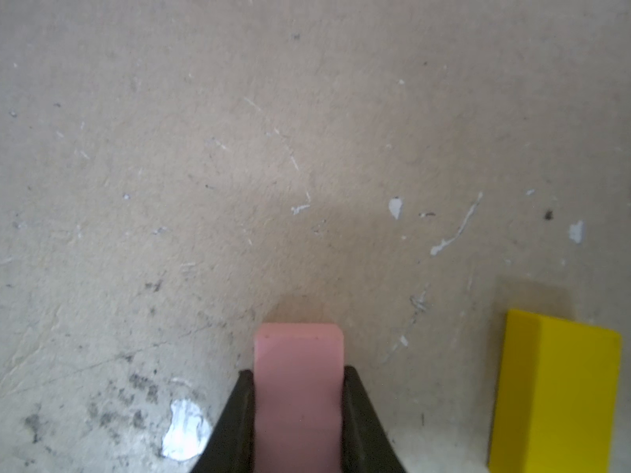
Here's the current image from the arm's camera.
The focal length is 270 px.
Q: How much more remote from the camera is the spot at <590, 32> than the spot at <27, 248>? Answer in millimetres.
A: 27
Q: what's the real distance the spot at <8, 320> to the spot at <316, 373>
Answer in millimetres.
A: 117
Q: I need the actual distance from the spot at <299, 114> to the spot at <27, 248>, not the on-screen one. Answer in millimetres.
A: 115
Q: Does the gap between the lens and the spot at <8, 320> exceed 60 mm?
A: Yes
